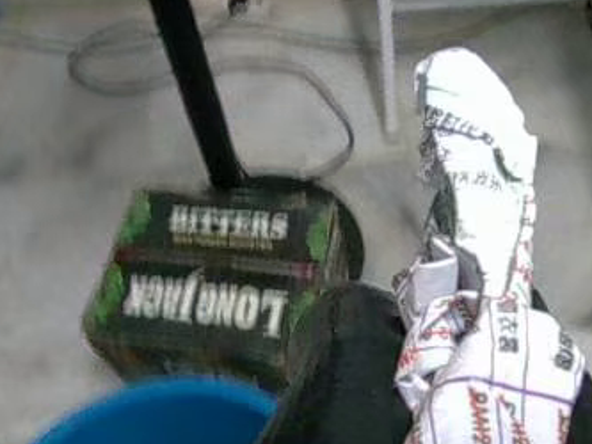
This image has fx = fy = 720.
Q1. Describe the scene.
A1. A dark box printed with "LONG JACK" and "BITTERS" sits on a pale floor beside a black pole with a round base. A blue round rim shows at the bottom, and a white wrapped shape with red and black markings is on the right. A grey cable loops across the floor behind.

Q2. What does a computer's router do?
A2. A router passes data between networks, such as between a home network and the internet.

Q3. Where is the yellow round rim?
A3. The round rim is blue, not yellow, and it's at the bottom left of the photo.

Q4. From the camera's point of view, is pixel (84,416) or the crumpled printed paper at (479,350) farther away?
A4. pixel (84,416)

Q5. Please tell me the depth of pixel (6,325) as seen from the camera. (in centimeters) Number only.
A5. 90.7

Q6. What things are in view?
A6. There is a dark printed box, a black pole on a round base, a grey cable, a blue round rim, a thin white leg and a white wrapped shape with red and black markings.

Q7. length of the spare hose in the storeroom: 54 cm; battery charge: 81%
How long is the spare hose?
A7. 54 cm

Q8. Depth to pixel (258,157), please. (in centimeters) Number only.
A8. 102.9

